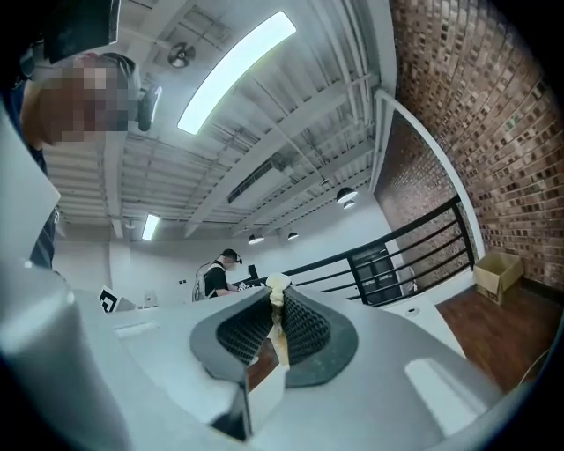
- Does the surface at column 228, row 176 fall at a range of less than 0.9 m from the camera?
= no
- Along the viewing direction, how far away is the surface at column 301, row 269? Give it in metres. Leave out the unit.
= 1.69
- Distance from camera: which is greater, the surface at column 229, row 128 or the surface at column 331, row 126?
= surface at column 331, row 126
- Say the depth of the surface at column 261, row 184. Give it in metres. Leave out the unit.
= 2.38
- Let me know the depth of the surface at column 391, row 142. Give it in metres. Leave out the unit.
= 1.66
